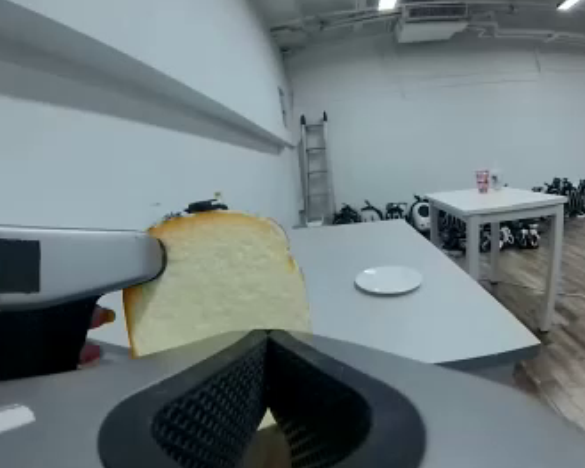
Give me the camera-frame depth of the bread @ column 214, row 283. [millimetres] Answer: 117
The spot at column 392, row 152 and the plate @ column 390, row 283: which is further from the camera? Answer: spot at column 392, row 152
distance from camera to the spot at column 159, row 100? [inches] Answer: 38.9
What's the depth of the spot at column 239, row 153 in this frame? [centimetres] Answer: 192.1
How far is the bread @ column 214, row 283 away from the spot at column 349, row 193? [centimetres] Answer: 394.9
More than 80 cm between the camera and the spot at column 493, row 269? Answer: yes
